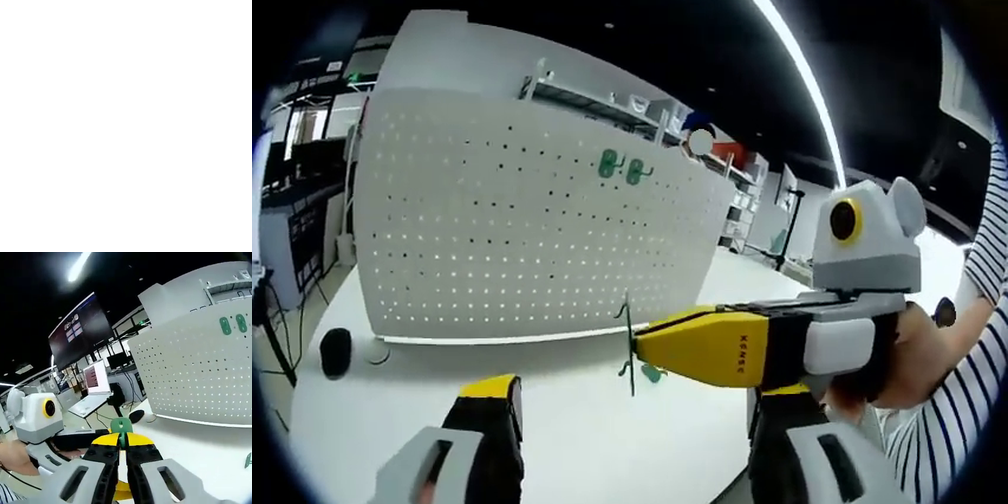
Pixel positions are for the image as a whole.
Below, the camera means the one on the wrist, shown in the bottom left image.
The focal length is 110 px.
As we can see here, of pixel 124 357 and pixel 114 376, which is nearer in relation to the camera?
pixel 114 376

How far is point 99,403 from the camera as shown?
26.08 inches

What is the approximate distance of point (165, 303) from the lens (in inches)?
85.77

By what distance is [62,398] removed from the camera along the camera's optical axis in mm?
3624

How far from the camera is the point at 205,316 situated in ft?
0.649

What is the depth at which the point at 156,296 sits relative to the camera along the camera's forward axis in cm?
222.4

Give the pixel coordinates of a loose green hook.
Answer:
[248,460]

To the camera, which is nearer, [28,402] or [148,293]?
[28,402]

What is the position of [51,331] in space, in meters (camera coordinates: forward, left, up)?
(0.739, 0.631, 0.403)

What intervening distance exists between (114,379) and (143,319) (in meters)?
2.436

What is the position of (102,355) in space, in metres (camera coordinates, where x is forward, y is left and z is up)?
(5.821, 1.248, 1.236)

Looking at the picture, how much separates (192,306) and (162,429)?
2698mm

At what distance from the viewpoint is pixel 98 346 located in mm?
624

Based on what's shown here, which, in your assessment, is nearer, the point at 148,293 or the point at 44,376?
the point at 148,293

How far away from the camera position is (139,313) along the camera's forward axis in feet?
11.500

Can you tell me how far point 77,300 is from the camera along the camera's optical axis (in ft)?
6.397

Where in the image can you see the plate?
(219,373)

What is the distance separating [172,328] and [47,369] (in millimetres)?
5866

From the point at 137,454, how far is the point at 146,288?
11.249 feet
